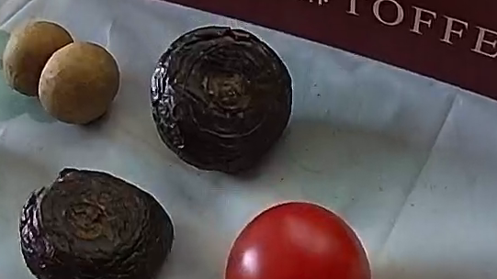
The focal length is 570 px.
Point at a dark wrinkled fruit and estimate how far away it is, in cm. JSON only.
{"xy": [96, 237], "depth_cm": 11.9}
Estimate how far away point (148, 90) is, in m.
0.173
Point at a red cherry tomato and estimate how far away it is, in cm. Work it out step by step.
Position in the image: (295, 266)
Edges: (226, 272), (369, 272)
Size in pixels = 369 - 226 = 143 px
Real size ≈ 2.9 cm
Distance = focal length · real size / size in pixels = 570 · 2.9 / 143 = 11.6 cm
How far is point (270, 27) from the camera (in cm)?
19.1
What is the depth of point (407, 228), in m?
0.144
